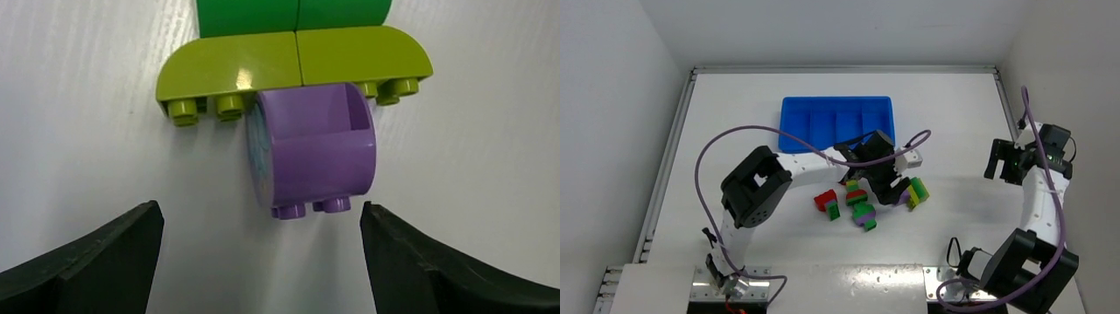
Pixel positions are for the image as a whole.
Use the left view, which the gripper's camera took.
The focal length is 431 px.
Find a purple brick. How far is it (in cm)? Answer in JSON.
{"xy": [314, 152], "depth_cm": 13.1}
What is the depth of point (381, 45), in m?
0.146
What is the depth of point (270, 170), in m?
0.136
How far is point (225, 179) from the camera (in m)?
0.182
